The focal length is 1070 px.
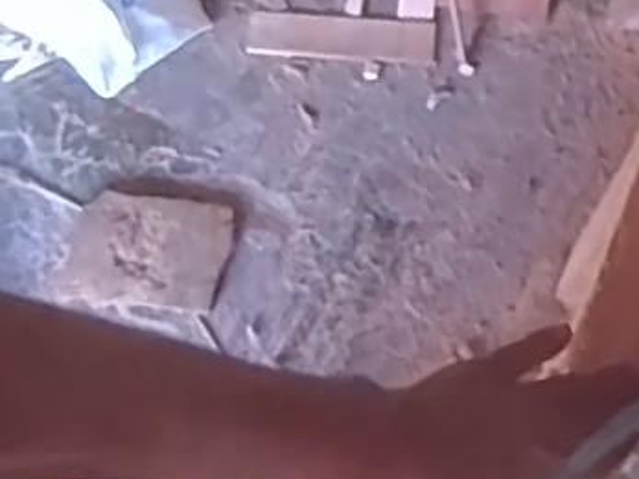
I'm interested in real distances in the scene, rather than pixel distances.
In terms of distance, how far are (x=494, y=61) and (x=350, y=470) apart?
138.6 centimetres

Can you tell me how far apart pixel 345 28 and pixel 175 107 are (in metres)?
0.31

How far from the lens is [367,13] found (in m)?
1.75

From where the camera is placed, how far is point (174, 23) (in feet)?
5.48

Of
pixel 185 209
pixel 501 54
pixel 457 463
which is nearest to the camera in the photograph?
pixel 457 463

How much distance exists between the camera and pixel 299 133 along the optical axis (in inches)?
65.32

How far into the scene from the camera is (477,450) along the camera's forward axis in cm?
47.4

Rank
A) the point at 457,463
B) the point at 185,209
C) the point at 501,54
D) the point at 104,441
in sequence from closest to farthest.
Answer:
the point at 104,441 → the point at 457,463 → the point at 185,209 → the point at 501,54

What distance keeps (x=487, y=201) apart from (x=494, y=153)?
0.11 metres

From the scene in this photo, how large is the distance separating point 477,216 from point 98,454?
123.9 centimetres

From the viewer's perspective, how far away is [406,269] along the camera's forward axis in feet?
5.19

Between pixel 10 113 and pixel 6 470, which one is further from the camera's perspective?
pixel 10 113

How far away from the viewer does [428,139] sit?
5.517 feet

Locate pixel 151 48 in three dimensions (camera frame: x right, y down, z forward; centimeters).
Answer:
(-26.0, -29.5, 162.7)

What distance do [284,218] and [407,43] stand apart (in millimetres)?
372

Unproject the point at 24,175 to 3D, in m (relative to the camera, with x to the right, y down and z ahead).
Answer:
(-0.454, -0.098, 1.625)

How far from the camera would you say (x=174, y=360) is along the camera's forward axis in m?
0.43

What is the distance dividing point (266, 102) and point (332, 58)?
13.2 centimetres

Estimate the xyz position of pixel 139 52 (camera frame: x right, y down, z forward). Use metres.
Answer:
(-0.275, -0.284, 1.598)

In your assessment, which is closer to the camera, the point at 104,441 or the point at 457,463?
the point at 104,441

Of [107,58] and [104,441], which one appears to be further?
[107,58]

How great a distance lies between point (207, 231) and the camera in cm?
155.0

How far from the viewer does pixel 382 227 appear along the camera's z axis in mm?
1601
